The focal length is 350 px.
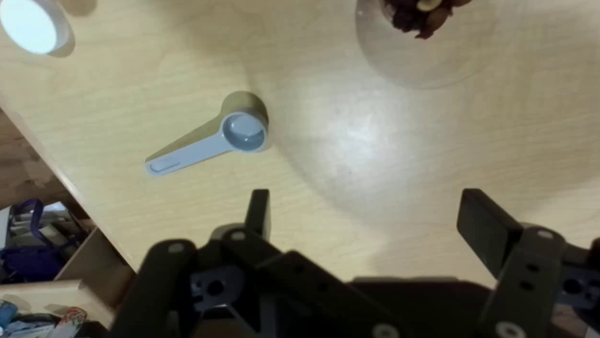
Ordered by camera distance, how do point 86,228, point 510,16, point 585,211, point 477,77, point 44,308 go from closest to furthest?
point 510,16, point 477,77, point 585,211, point 44,308, point 86,228

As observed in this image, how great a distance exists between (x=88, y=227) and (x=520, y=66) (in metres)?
1.625

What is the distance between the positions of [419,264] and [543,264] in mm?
341

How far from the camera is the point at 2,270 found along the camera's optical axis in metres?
1.436

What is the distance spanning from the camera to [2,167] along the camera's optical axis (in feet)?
4.971

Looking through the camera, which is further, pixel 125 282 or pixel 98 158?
pixel 125 282

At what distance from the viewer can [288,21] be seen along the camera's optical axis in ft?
0.879

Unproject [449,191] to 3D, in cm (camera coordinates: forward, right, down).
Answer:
(34.5, 14.7, 2.2)

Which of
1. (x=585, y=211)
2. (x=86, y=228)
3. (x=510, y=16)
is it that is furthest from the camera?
(x=86, y=228)

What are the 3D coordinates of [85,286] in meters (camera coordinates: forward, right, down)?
(1.183, -0.721, 0.395)

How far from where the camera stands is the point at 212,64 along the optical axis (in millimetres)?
296

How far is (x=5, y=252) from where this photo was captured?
1403mm

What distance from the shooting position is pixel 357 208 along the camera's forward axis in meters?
0.373

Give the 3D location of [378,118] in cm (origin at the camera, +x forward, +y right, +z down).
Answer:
(30.7, 6.9, -4.4)

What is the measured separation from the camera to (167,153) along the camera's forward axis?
1.142ft

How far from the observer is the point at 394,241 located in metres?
0.396

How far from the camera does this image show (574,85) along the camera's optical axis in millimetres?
271

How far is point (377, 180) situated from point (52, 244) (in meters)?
1.497

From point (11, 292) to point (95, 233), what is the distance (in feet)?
1.056

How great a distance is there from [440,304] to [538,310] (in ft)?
0.068

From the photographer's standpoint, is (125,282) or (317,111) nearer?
(317,111)

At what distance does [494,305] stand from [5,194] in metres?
2.075

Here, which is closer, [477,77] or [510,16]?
[510,16]
